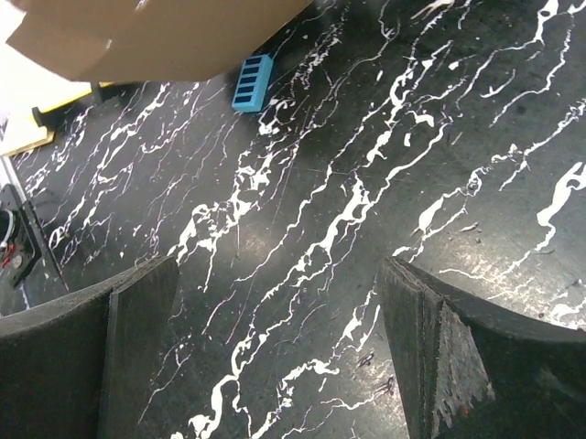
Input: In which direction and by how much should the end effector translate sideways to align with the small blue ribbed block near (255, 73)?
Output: The off-center distance of the small blue ribbed block near (255, 73) from the gripper centerline is 2.7 centimeters left.
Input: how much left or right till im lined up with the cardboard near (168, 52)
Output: To line the gripper up with the cardboard near (168, 52), it needs to move 8.5 centimeters left.
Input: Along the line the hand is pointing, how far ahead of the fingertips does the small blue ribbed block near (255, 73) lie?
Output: Along where the gripper points, the separation between its tips and the small blue ribbed block near (255, 73) is 26.8 centimeters.
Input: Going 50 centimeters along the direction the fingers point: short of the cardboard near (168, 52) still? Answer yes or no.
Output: no
